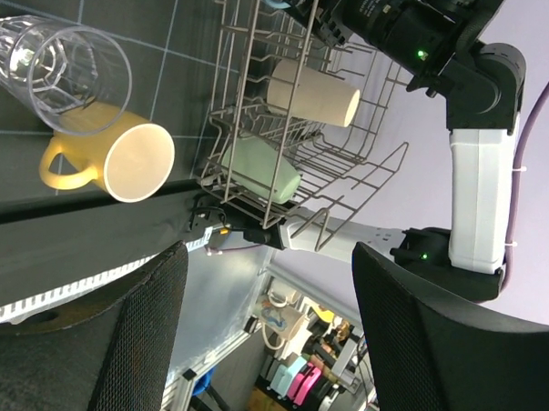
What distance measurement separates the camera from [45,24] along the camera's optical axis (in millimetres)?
264

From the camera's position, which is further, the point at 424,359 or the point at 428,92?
the point at 428,92

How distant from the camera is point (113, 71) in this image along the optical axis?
1.031 ft

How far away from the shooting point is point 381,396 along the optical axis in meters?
0.11

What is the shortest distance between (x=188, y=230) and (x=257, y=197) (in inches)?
5.27

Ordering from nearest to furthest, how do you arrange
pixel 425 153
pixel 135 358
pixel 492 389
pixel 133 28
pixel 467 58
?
pixel 492 389 < pixel 135 358 < pixel 467 58 < pixel 133 28 < pixel 425 153

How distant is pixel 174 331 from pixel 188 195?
47.7 centimetres

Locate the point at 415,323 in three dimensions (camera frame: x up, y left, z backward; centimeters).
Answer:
(-2.7, -3.2, -8.1)

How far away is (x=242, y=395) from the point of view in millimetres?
4435

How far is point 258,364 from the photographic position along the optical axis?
4384mm

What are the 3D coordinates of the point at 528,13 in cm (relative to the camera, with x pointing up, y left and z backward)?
(35.7, -47.0, -64.9)

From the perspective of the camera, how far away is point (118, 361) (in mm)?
80

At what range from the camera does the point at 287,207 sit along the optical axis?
2.031 feet

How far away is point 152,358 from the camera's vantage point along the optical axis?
0.10 metres

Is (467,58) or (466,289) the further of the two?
(466,289)

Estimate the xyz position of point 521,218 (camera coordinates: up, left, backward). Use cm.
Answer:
(-2.6, -48.1, -68.7)

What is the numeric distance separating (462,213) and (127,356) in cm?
40.8

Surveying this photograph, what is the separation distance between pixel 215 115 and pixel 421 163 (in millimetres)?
466

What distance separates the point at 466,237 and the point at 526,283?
416 mm

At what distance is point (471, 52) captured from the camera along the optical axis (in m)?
0.32

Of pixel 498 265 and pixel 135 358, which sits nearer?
pixel 135 358

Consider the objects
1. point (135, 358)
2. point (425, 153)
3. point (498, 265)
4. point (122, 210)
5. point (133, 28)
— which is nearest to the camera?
point (135, 358)

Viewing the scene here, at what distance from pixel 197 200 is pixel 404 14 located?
41.4 cm
